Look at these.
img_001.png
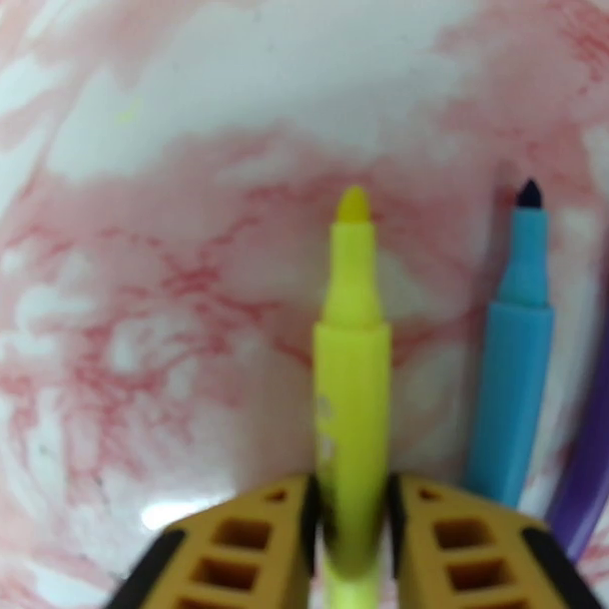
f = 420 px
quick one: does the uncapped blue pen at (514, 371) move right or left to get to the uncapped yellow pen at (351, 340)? left
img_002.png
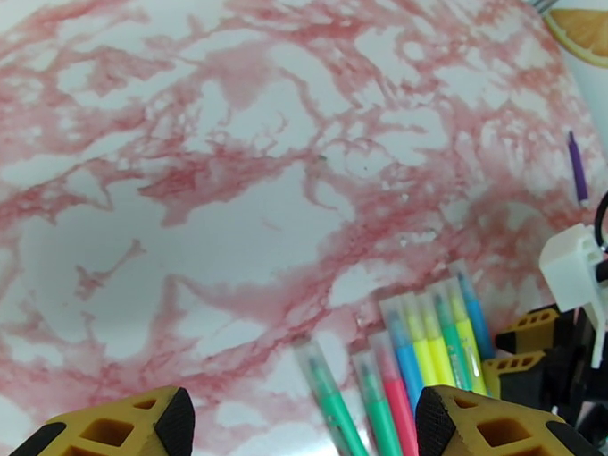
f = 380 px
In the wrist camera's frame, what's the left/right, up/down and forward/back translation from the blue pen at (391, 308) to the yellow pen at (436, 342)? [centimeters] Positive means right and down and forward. [3.7, 2.9, 0.5]
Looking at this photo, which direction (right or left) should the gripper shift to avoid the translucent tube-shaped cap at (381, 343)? left
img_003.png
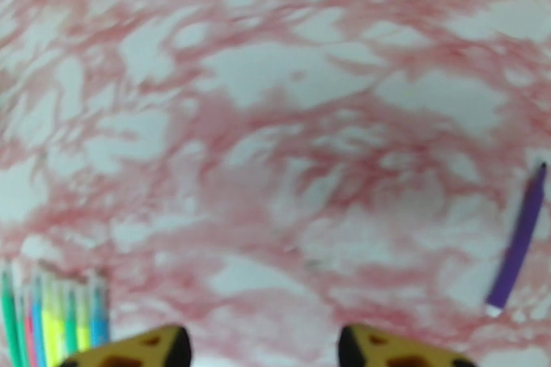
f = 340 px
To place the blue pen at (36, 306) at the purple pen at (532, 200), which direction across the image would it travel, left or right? right
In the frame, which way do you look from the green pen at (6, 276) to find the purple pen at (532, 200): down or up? up
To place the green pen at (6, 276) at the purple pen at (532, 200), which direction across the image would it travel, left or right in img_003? right
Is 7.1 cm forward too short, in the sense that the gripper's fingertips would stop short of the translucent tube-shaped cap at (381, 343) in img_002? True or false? true
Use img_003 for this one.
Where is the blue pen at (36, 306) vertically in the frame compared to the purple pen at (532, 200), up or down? down
